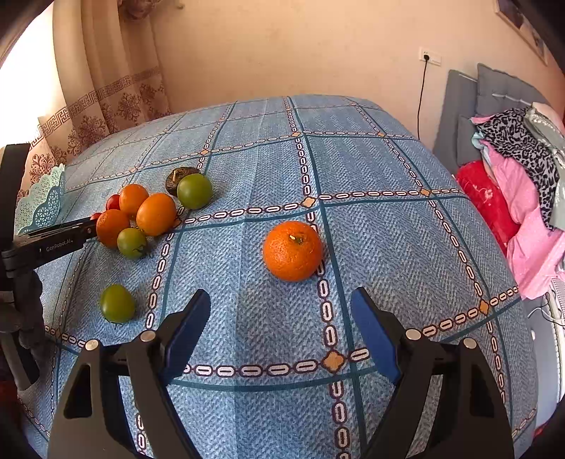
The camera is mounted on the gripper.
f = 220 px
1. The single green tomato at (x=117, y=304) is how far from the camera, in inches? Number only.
4.6
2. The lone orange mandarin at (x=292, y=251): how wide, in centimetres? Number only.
3.9
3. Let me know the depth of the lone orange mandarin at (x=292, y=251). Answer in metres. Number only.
0.128
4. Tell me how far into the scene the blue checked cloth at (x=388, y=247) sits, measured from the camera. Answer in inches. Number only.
5.9
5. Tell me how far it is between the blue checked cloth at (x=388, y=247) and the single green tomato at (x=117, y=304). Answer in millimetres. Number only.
204
